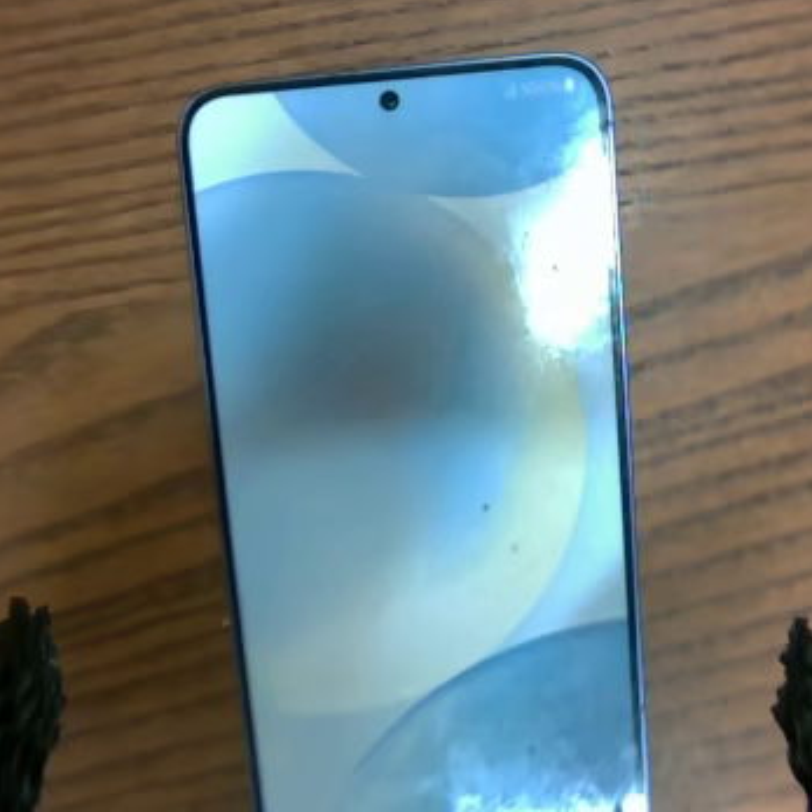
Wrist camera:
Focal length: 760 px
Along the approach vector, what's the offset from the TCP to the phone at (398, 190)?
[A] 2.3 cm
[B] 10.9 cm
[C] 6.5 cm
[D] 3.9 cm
C
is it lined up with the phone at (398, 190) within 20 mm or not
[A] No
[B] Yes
A
